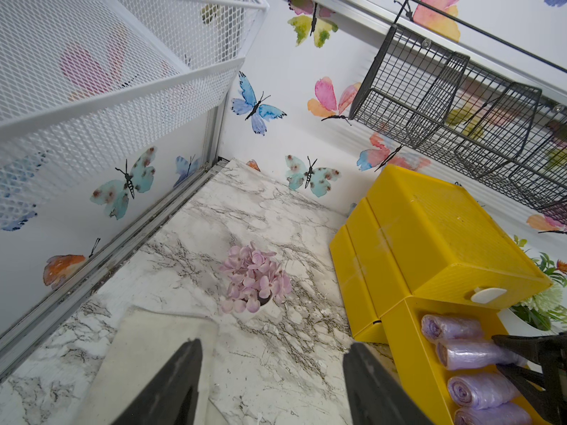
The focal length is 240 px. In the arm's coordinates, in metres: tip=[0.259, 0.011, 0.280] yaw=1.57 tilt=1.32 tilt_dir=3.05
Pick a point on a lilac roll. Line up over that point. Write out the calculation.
Lilac roll: at (485, 390)
Going straight down, the gripper lands: below the picture
Error right in the picture ~ 0.347 m
Error up in the picture ~ 0.048 m
Picture right, in the arm's axes = (cos(yaw), sin(yaw)) = (cos(1.57), sin(1.57)) = (0.001, 1.000)
Picture up, in the arm's axes = (-sin(yaw), cos(yaw)) = (-1.000, 0.001)
Move = error right * picture right + error up * picture up = 0.347 * (0.001, 1.000) + 0.048 * (-1.000, 0.001) = (-0.048, 0.347) m
New position = tip + move = (0.259, 0.011) + (-0.048, 0.347) = (0.211, 0.358) m
Distance to move = sqrt((-0.048)**2 + 0.347**2) = 0.350 m
Lined up already (within 0.02 m)? 0.350 >= 0.02, so no
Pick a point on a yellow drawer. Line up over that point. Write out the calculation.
Yellow drawer: at (455, 253)
Going straight down, the gripper lands: below the picture
Error right in the picture ~ 0.250 m
Error up in the picture ~ 0.147 m
Picture right, in the arm's axes = (cos(yaw), sin(yaw)) = (cos(1.57), sin(1.57)) = (0.001, 1.000)
Picture up, in the arm's axes = (-sin(yaw), cos(yaw)) = (-1.000, 0.001)
Move = error right * picture right + error up * picture up = 0.250 * (0.001, 1.000) + 0.147 * (-1.000, 0.001) = (-0.147, 0.250) m
New position = tip + move = (0.259, 0.011) + (-0.147, 0.250) = (0.112, 0.261) m
Distance to move = sqrt((-0.147)**2 + 0.250**2) = 0.290 m
Lined up already (within 0.02 m)? 0.290 >= 0.02, so no
